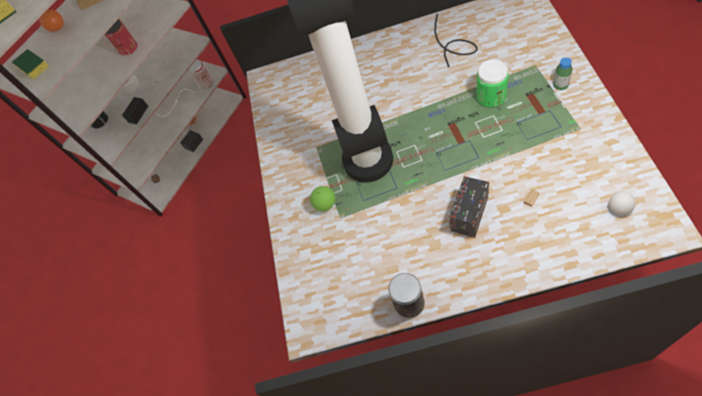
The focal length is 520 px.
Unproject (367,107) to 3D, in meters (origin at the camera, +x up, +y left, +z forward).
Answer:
(0.221, -0.039, 1.271)

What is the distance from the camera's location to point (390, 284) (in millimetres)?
1175

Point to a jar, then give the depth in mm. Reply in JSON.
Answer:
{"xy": [491, 83], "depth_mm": 1405}

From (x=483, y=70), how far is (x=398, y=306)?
2.239 ft

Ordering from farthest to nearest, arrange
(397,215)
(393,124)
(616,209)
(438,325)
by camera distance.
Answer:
1. (438,325)
2. (393,124)
3. (397,215)
4. (616,209)

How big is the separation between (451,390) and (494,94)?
80.7cm

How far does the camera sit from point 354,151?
1333 millimetres

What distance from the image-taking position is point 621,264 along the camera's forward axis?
1204 mm

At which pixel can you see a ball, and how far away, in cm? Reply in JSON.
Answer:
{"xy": [622, 202], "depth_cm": 122.2}

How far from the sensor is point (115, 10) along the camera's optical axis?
6.107 ft

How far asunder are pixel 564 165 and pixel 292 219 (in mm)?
733

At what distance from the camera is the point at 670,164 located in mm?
2002

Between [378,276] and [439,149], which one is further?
[439,149]

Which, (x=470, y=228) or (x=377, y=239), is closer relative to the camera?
(x=470, y=228)

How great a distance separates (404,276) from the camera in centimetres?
117.6

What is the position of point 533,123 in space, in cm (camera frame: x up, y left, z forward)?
(20.3, -50.0, 143.5)

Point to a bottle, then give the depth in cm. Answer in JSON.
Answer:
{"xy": [563, 74], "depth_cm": 141.8}

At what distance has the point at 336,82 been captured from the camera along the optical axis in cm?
117.7

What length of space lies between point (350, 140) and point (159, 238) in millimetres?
1336

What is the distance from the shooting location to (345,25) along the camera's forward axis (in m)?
1.10
